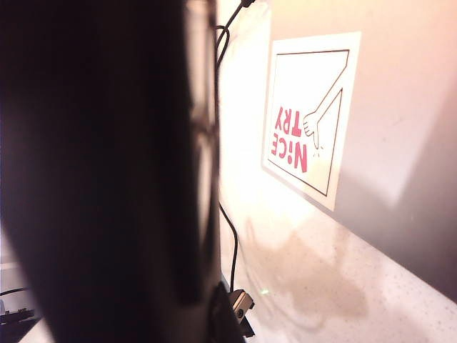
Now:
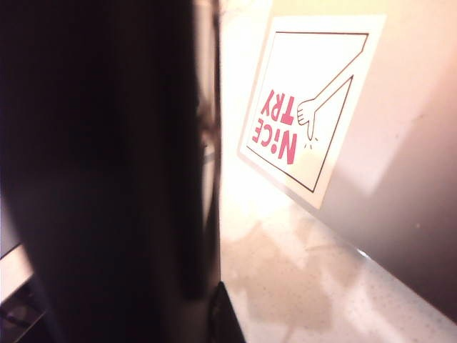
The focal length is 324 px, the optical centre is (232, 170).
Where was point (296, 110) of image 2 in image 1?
[302, 123]
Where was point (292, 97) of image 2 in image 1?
[297, 111]
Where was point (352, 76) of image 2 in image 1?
[341, 89]
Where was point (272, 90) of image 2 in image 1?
[281, 107]
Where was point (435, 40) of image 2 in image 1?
[402, 51]
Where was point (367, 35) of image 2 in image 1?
[348, 51]
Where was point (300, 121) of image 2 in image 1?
[307, 133]
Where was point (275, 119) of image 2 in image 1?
[287, 133]
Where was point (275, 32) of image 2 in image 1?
[276, 54]
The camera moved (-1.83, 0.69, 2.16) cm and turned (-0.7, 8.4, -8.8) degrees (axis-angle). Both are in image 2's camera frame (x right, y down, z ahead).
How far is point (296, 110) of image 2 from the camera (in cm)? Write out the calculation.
Same point in image 1: (302, 123)
Lens distortion: small
Corrected for the turn = (302, 123) rotated by (0.7, -8.4, 8.8) degrees = (260, 127)
Parallax in x = 260 - 296 = -36 px
Pixels from centre = 260 - 232 = 28 px
Depth = (focal length · move right - pixels from centre · move ahead) / parallax = (324 · (-1.83) - 28 · 2.16) / (-36) = (-592.92 - 60.48) / (-36) = -653.4 / (-36) = 18.1 cm
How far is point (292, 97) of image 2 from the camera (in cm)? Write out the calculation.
Same point in image 1: (297, 111)
Lens distortion: small
Corrected for the turn = (297, 111) rotated by (0.7, -8.4, 8.8) degrees = (257, 115)
Parallax in x = 257 - 292 = -35 px
Pixels from centre = 257 - 232 = 25 px
Depth = (focal length · move right - pixels from centre · move ahead) / parallax = (324 · (-1.83) - 25 · 2.16) / (-35) = (-592.92 - 54) / (-35) = -646.92 / (-35) = 18.5 cm
